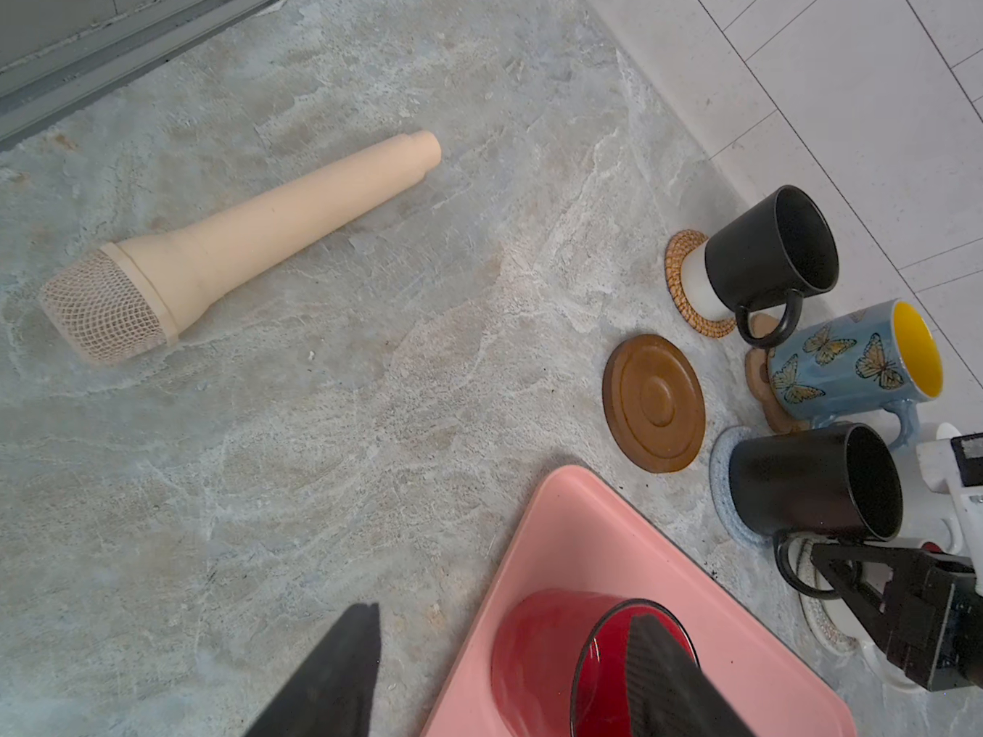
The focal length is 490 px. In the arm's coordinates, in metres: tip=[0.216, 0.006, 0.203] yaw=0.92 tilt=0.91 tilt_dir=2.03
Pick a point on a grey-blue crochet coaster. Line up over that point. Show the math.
Grey-blue crochet coaster: at (723, 482)
Spot straight below the gripper: (306, 565)
Offset right in the picture ≈ 0.343 m
Offset up in the picture ≈ 0.048 m
Picture right, in the arm's axes = (cos(yaw), sin(yaw)) = (cos(0.92), sin(0.92)) = (0.606, 0.796)
Picture up, in the arm's axes = (-sin(yaw), cos(yaw)) = (-0.796, 0.606)
Move = offset right * picture right + offset up * picture up = 0.343 * (0.606, 0.796) + 0.048 * (-0.796, 0.606) = (0.170, 0.302) m
Goal = tip + move = (0.216, 0.006) + (0.170, 0.302) = (0.386, 0.308) m
Length of the move = sqrt(0.170^2 + 0.302^2) = 0.347 m
Lined up already (within 0.02 m)? 0.347 >= 0.02, so no
